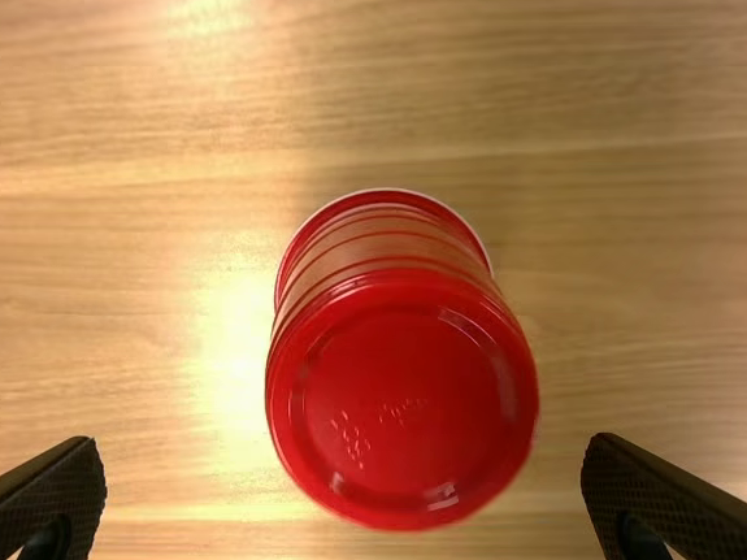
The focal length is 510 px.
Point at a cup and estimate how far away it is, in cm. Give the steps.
Pixel: (402, 391)
Endpoints: (268, 359), (531, 359)
Size in pixels = 531 - 268 = 263 px
Real size ≈ 5.8 cm
Depth = focal length · real size / size in pixels = 510 · 5.8 / 263 = 11.2 cm
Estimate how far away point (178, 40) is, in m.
0.204
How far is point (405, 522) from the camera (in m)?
0.119
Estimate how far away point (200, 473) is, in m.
0.245
